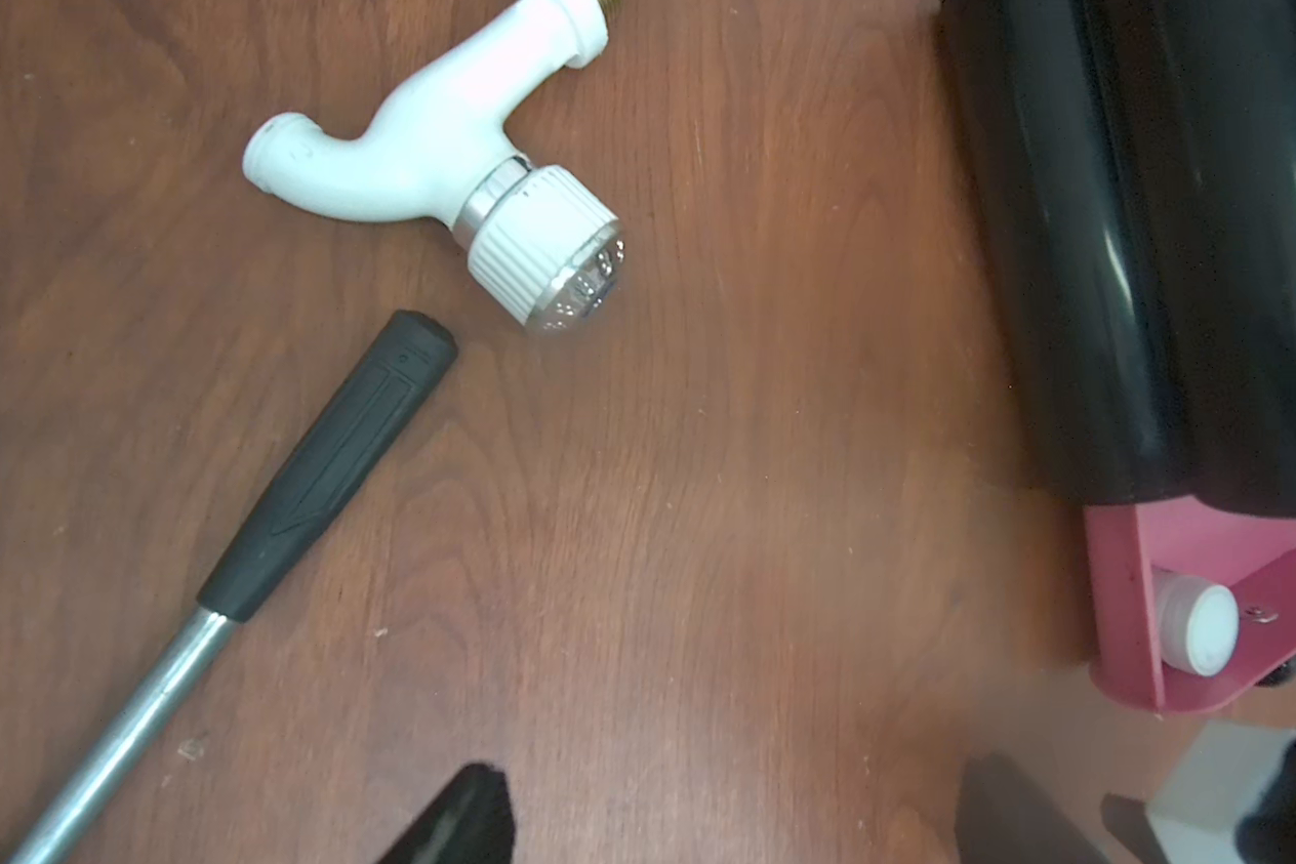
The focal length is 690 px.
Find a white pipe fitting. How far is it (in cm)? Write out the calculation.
Position in the image: (439, 164)
Endpoints: (424, 66), (578, 320)
Size in pixels = sqrt((578 - 424)^2 + (320 - 66)^2) = 297 px
Real size: about 7.3 cm
Depth = focal length * real size / size in pixels = 690 * 7.3 / 297 = 17.0 cm
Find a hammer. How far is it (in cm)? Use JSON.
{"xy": [377, 395], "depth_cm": 17.5}
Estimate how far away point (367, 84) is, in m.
0.19
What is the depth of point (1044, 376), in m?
0.25
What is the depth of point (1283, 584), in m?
0.32
